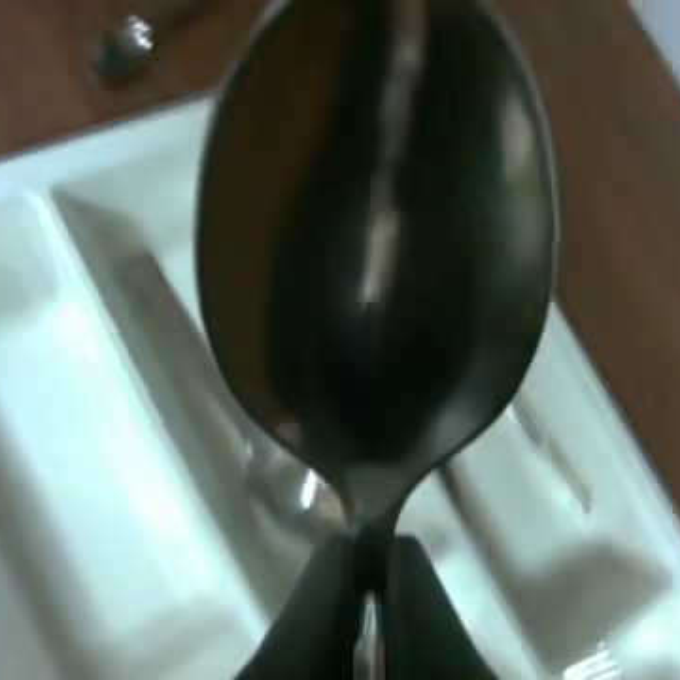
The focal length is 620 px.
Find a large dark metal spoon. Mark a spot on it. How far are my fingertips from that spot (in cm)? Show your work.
Where the fingertips would meet: at (363, 562), depth ≈ 9.5 cm
Large dark metal spoon: at (376, 195), depth ≈ 8.0 cm
Forward = object depth − fingertip depth = 8.0 − 9.5 = -1.5 cm
Right of the fingertips ≈ 0.2 cm
Down from the fingertips ≈ -5.3 cm
Distance = √(forward² + right² + down²) = √((-1.5)² + 0.2² + (-5.3)²) = 5.5 cm
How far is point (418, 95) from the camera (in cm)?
7.8
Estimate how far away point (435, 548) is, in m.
0.30
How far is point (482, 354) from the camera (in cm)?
8.5
